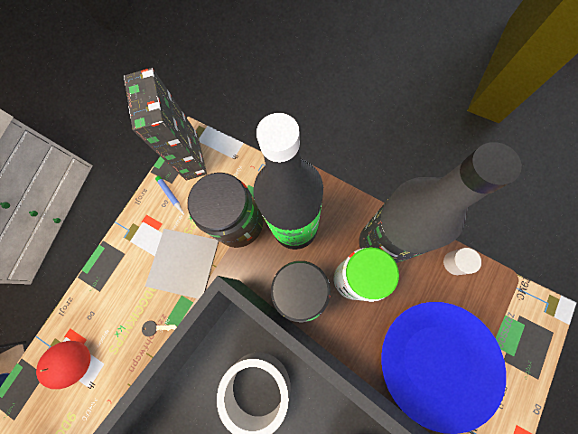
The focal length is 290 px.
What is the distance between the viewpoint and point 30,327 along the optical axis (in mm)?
1361

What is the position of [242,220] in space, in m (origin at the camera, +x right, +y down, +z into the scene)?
(-0.062, 0.004, 0.388)

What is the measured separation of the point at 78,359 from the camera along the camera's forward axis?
42.4cm

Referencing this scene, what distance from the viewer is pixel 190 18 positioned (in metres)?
1.774

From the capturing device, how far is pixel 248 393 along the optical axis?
0.433 metres

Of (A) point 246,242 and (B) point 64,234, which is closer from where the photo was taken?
(A) point 246,242

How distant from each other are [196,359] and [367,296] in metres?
0.294

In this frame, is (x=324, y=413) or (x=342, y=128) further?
(x=342, y=128)

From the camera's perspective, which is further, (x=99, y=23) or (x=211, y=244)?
(x=99, y=23)

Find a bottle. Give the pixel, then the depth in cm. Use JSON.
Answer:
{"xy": [287, 183], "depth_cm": 26.0}

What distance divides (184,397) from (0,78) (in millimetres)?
2313

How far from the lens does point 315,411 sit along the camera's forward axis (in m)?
0.422

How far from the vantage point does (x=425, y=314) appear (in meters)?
0.436

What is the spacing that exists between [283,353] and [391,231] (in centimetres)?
26.0

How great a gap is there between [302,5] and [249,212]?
6.056 feet

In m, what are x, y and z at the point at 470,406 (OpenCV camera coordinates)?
(0.250, 0.261, 0.404)

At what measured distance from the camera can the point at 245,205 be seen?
1.238ft

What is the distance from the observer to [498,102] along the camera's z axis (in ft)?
4.502

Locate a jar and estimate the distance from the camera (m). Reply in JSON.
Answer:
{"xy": [367, 275], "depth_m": 0.322}
